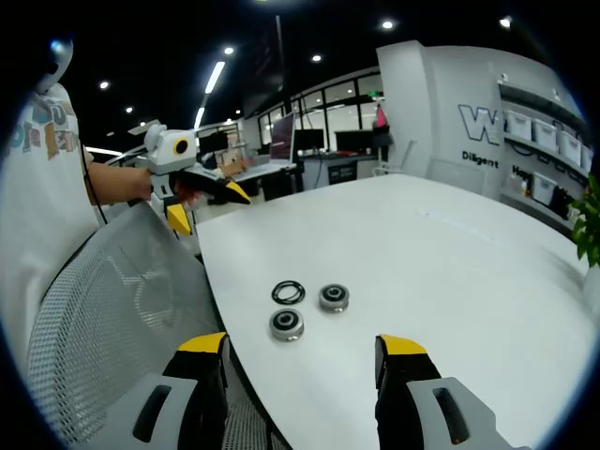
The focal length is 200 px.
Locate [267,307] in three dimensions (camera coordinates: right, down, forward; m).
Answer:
(-0.049, 0.099, 0.267)

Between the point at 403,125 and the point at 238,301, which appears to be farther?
the point at 403,125

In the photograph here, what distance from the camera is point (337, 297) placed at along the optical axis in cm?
25.1

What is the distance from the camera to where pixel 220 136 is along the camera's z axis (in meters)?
2.864

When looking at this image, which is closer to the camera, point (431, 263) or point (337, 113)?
point (431, 263)

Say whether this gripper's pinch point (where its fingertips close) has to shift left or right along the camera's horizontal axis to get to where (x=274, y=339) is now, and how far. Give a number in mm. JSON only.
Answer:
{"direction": "left", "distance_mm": 38}

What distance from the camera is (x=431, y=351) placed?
16.7 centimetres

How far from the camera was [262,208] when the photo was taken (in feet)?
2.126

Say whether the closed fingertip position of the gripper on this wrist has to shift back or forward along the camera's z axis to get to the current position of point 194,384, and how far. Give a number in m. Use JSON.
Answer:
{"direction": "back", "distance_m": 0.074}

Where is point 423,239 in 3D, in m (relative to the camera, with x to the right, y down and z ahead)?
(0.273, 0.005, 0.388)

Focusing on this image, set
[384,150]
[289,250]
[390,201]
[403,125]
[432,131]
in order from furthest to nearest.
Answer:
[384,150] → [403,125] → [432,131] → [390,201] → [289,250]

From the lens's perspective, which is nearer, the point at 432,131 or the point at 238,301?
the point at 238,301

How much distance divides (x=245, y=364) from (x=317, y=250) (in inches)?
10.03

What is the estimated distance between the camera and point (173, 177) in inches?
10.49

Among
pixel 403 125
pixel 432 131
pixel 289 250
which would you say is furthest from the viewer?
pixel 403 125

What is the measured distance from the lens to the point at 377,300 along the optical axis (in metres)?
0.258

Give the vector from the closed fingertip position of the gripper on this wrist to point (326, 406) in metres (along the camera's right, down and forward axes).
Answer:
(0.019, 0.100, 0.012)

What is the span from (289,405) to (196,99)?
434.5 centimetres

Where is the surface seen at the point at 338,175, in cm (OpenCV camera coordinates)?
(39.9, -67.5, 206.8)

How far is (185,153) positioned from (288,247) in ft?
0.884

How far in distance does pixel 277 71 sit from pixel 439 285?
748mm

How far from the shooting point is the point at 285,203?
2.211 ft

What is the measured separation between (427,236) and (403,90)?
226.8 cm

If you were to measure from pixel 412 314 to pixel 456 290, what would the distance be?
10.2 centimetres

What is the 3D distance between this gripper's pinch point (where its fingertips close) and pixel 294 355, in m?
0.102

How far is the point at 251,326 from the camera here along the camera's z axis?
23.7 cm

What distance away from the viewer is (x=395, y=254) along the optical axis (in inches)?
13.85
